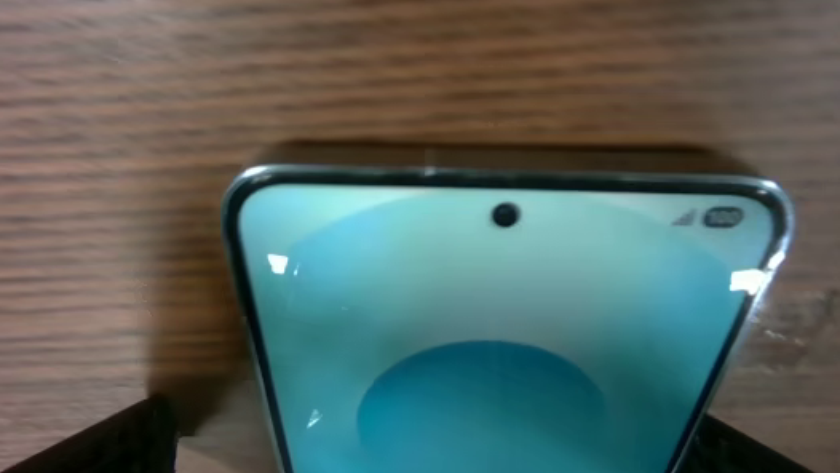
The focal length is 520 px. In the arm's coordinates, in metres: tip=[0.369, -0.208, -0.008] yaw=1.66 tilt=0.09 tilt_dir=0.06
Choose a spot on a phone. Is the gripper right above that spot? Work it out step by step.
Phone: at (497, 310)
Where the gripper would land: (420, 431)
Error right in the image ≈ 0.011 m
Error up in the image ≈ 0.033 m
Image right, in the arm's axes = (cos(yaw), sin(yaw)) = (cos(1.66), sin(1.66)) = (-0.089, 0.996)
Image up, in the arm's axes = (-sin(yaw), cos(yaw)) = (-0.996, -0.089)
Move = error right · image right + error up · image up = 0.011 · (-0.089, 0.996) + 0.033 · (-0.996, -0.089) = (-0.034, 0.008) m
Target = tip + move = (0.369, -0.208) + (-0.034, 0.008) = (0.335, -0.200) m
Length of the move = √((-0.034)² + 0.008²) = 0.035 m
Lined up (within 0.02 m)? 0.035 ≥ 0.02, so no
